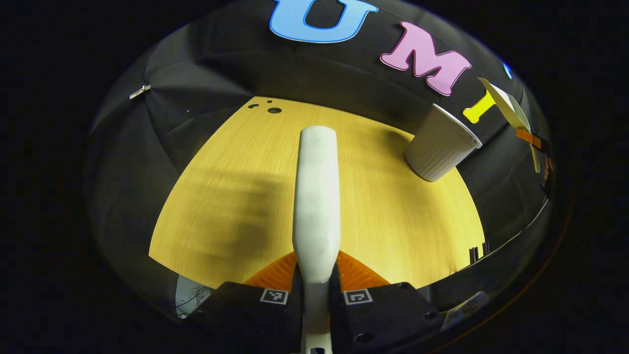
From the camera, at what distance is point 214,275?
0.528 feet

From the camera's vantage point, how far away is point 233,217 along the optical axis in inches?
9.13

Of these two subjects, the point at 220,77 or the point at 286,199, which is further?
the point at 220,77

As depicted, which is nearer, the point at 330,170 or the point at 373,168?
the point at 330,170

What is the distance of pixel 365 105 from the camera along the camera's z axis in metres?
0.523

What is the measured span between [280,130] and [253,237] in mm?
318

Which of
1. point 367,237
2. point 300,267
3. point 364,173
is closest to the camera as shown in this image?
point 300,267

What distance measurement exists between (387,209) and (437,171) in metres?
0.248

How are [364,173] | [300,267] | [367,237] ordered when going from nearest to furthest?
[300,267]
[367,237]
[364,173]

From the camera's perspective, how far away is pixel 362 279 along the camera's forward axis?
8.4 centimetres

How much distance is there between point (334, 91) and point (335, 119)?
129 millimetres

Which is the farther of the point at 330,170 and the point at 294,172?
the point at 294,172

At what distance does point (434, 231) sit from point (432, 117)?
0.353 m

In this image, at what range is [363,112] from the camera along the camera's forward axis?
55.3 cm

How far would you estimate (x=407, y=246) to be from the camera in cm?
26.1

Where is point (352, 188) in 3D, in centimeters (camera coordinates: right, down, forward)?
(8.1, 1.8, 32.6)

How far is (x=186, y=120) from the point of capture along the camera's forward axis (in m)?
0.438

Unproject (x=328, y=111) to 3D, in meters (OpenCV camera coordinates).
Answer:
(0.057, -0.297, 0.541)

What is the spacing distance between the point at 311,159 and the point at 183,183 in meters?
0.290

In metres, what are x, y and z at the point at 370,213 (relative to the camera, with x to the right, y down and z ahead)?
(0.113, 0.074, 0.294)

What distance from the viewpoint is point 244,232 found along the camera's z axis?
221 mm

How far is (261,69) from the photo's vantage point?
392 mm

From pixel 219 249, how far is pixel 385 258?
28.7 cm
